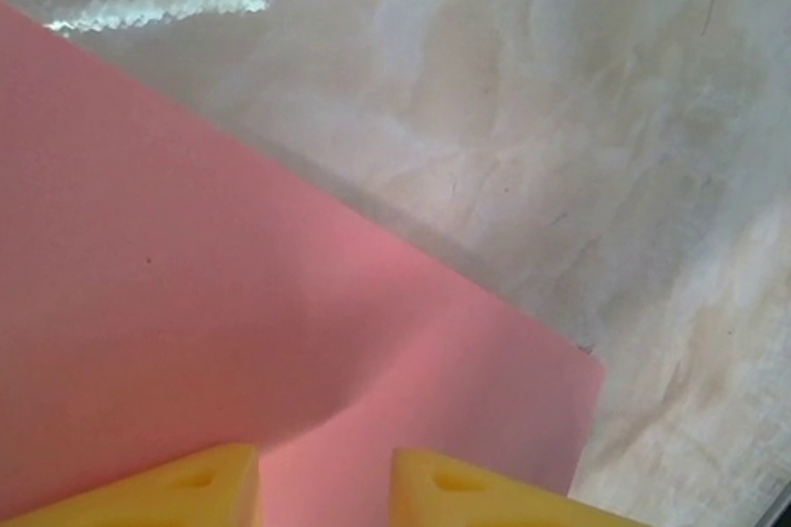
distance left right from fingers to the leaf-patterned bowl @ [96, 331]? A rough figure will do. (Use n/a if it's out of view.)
n/a

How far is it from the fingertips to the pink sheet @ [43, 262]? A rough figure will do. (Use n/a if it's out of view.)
5 centimeters

